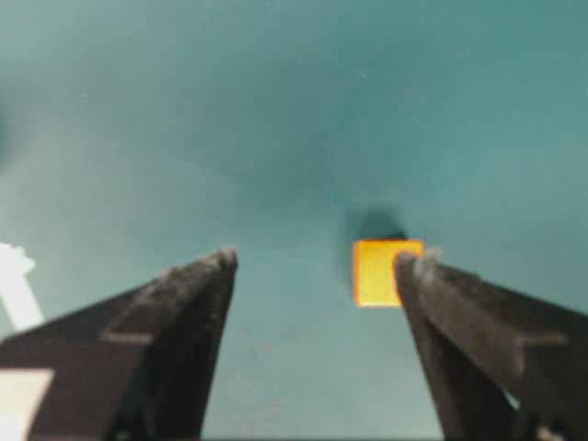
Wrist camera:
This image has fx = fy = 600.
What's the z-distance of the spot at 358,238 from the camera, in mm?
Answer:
251 millimeters
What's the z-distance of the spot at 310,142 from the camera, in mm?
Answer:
252 millimeters
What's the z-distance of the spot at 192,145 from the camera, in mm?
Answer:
252 millimeters
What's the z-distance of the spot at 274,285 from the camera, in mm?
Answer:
251 millimeters
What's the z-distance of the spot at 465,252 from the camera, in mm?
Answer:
251 millimeters
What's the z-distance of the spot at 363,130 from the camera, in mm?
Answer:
251 millimeters
